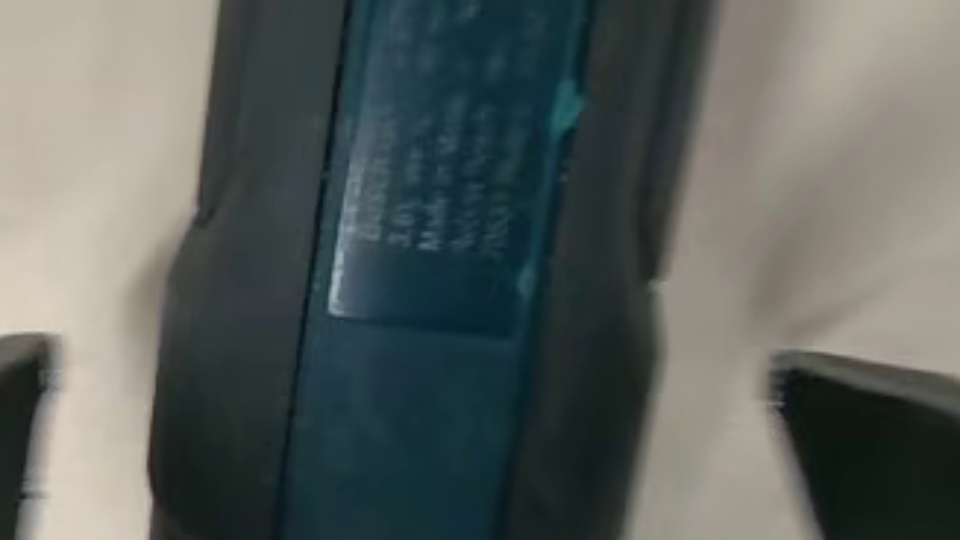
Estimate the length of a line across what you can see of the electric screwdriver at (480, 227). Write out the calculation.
Real size ≈ 3.2 cm
Edge pixels: (202, 183), (662, 257)
Apparent size = sqrt((662 - 202)^2 + (257 - 183)^2) = 466 px
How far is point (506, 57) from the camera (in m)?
0.071
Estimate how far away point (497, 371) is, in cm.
7.7
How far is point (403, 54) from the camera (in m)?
0.071
